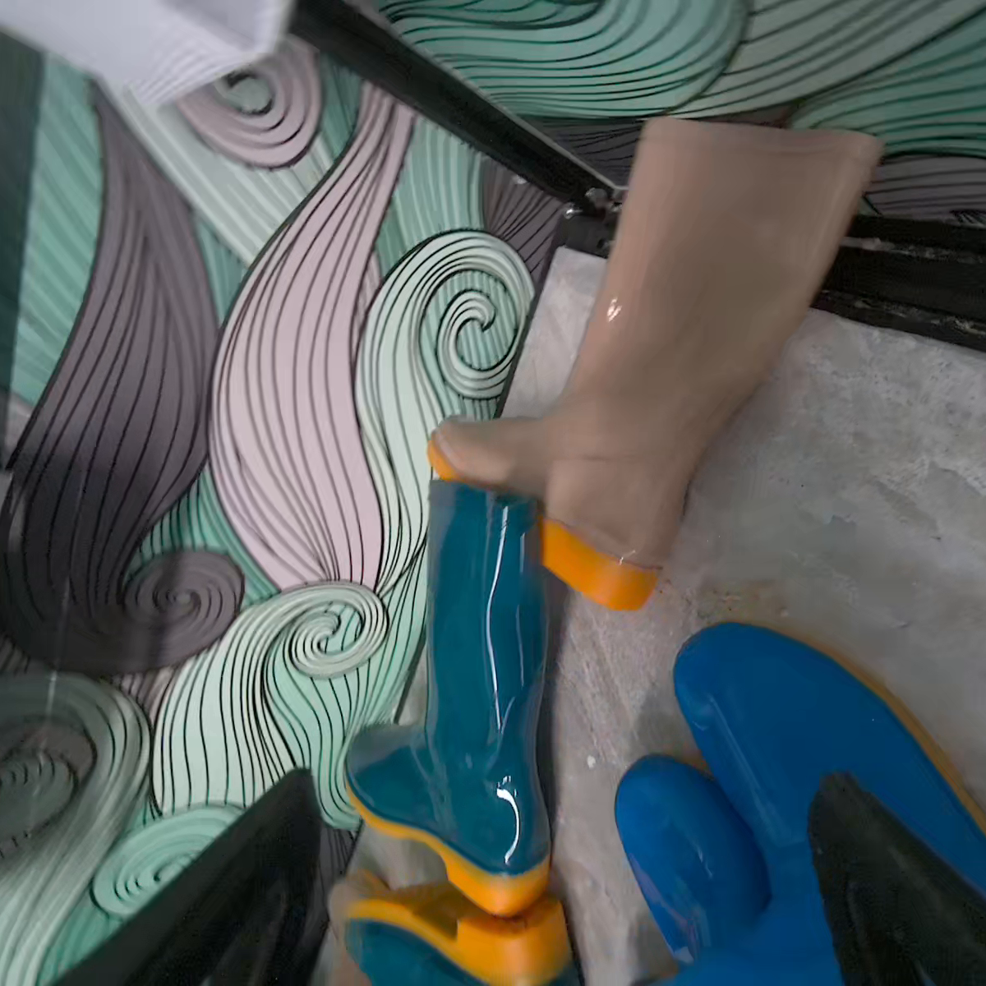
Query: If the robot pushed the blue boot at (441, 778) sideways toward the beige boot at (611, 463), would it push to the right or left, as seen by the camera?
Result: right
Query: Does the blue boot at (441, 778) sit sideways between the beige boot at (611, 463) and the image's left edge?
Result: yes
